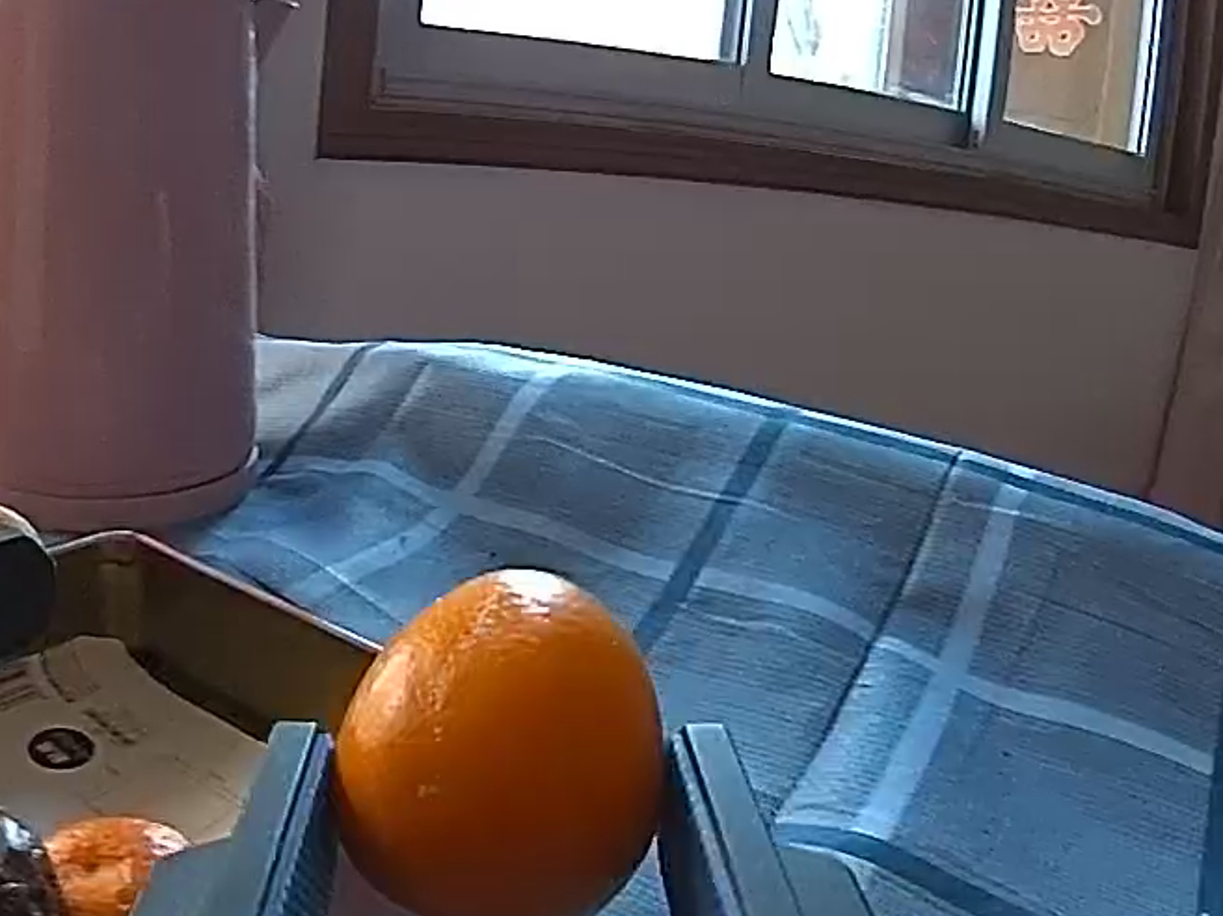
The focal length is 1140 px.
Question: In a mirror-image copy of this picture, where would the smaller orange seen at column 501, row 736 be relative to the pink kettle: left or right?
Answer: left

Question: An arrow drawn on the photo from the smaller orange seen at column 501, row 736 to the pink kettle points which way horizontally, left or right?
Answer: left

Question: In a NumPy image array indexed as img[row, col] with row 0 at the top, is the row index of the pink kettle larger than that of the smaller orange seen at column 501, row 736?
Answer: no

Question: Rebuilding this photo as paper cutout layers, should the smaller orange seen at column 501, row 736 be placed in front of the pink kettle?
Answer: yes

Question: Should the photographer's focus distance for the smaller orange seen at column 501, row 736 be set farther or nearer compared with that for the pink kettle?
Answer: nearer

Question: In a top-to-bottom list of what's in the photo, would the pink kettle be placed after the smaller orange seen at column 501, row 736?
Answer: no

